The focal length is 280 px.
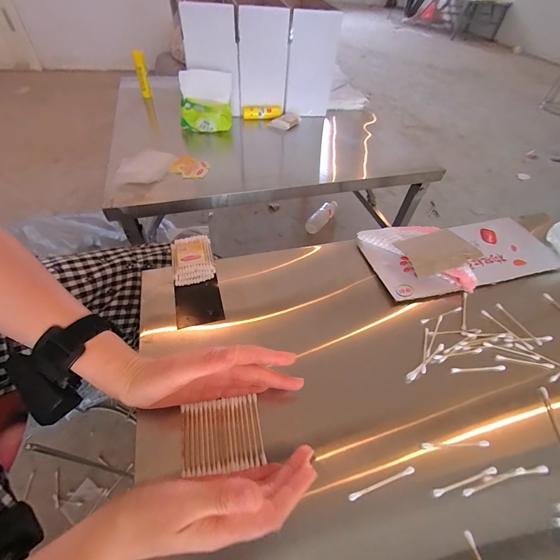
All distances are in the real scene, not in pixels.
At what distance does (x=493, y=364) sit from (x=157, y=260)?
499mm

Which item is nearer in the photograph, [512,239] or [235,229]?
[512,239]

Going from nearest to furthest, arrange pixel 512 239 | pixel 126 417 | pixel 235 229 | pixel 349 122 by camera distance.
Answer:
pixel 512 239
pixel 126 417
pixel 349 122
pixel 235 229

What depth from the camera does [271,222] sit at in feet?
4.38

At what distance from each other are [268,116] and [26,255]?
2.537ft

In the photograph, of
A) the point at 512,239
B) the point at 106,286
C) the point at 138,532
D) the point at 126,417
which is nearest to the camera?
the point at 138,532

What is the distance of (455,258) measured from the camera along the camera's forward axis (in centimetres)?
43.0

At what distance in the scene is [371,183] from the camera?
0.67m

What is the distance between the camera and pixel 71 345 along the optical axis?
24.6 cm

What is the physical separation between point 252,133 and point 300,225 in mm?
513

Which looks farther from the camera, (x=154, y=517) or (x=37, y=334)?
(x=37, y=334)

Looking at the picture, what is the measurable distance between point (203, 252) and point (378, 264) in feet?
0.91

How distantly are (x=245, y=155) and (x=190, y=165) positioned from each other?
0.34m

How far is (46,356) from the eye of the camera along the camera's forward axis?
245 mm

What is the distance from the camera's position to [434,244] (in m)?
0.46

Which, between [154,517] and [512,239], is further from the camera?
[512,239]

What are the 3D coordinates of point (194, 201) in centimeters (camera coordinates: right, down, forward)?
(-17.8, -16.4, 59.5)

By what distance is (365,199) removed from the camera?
1.02 m

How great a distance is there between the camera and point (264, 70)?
82.5 centimetres

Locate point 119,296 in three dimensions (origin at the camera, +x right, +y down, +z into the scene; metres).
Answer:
(-0.233, 0.024, 0.412)

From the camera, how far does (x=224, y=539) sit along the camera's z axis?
194 millimetres

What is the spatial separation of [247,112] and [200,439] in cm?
85.9

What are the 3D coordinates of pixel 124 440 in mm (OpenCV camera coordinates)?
(-380, 392, 692)
